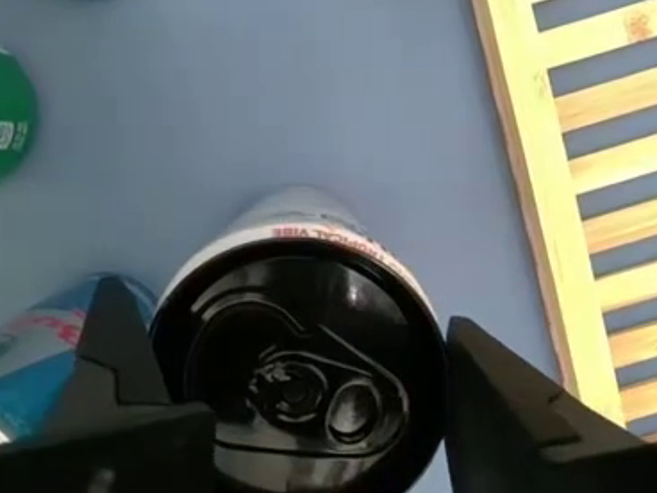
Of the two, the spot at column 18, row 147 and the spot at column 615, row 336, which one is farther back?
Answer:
spot at column 615, row 336
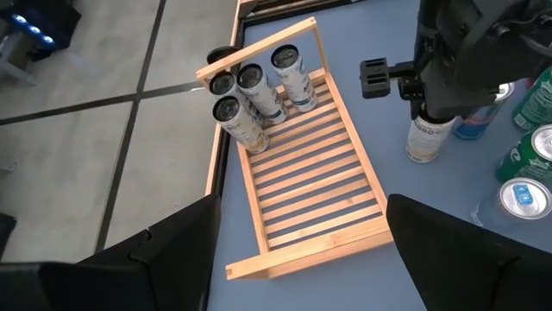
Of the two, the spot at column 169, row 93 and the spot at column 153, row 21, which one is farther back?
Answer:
spot at column 153, row 21
